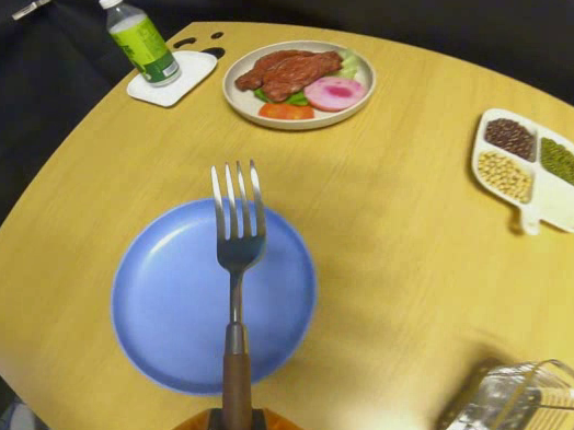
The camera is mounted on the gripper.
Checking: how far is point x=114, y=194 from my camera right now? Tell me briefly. Looks like 42.3 cm.
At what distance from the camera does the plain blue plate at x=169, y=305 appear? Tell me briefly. Estimated at 32.3 cm.
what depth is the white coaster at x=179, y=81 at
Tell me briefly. About 53.6 cm from the camera.
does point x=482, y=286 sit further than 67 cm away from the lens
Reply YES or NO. NO.
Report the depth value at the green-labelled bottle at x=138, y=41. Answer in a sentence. The depth is 43.5 cm.
